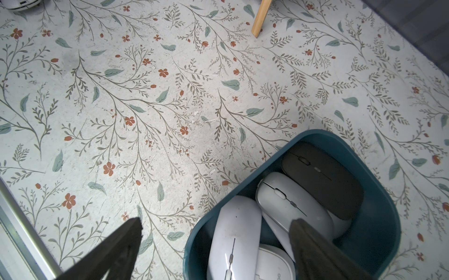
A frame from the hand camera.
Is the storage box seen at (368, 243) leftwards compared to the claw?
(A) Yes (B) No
B
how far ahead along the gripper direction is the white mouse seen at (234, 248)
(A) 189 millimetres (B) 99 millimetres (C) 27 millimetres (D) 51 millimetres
D
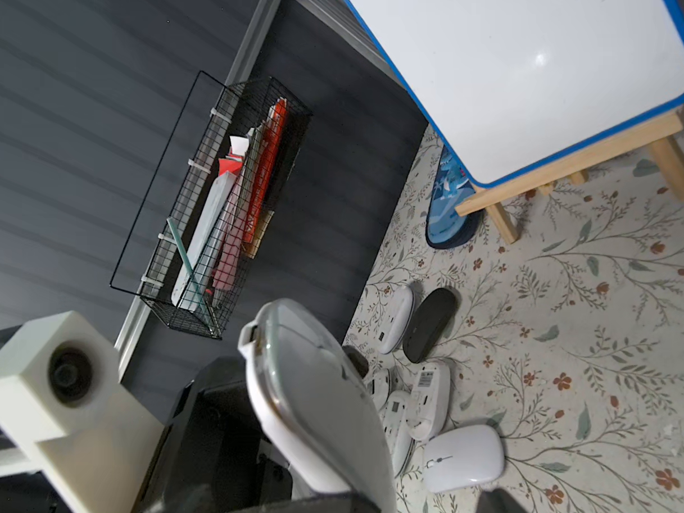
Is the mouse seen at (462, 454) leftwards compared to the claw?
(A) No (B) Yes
A
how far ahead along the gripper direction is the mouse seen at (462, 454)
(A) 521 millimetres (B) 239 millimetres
B
